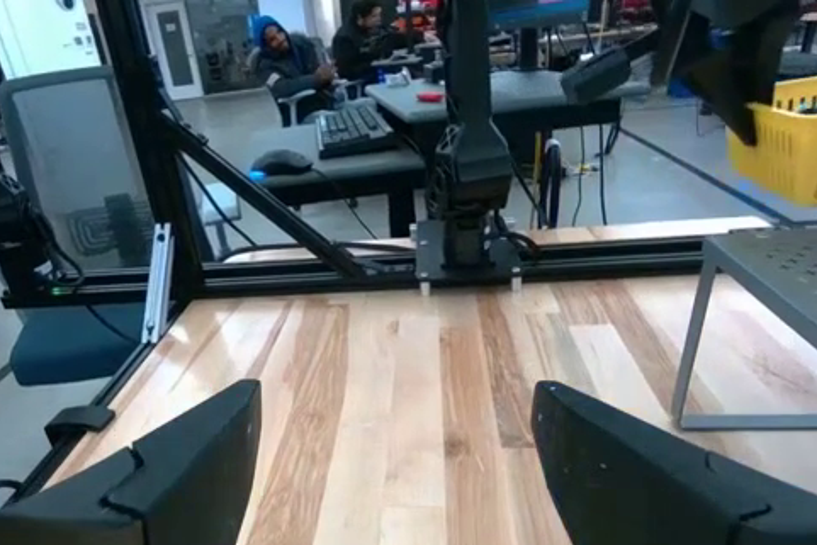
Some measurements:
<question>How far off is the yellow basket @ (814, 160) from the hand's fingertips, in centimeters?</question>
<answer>32.8 cm</answer>
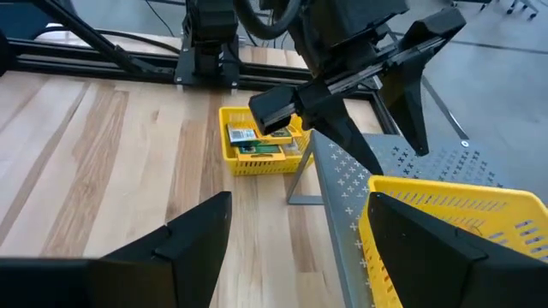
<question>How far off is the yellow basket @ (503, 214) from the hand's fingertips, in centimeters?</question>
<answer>23.3 cm</answer>
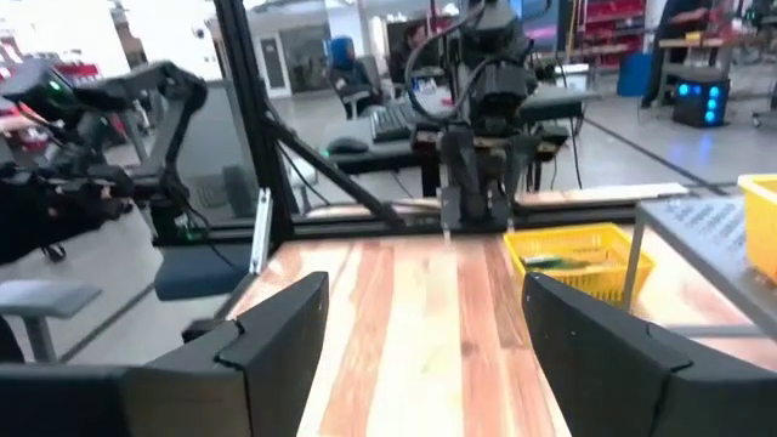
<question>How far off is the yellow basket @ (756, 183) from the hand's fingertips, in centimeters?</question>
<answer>26.2 cm</answer>
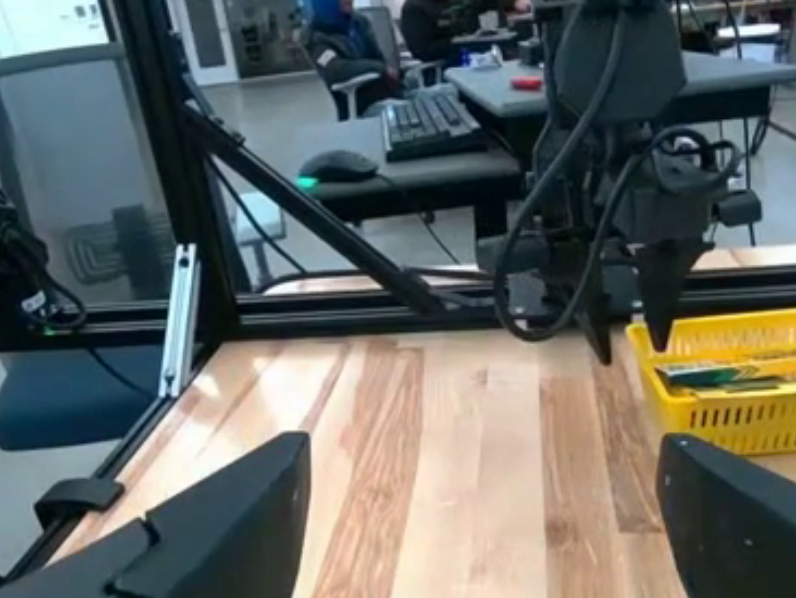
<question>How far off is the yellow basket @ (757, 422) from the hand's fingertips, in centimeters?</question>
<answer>39.6 cm</answer>
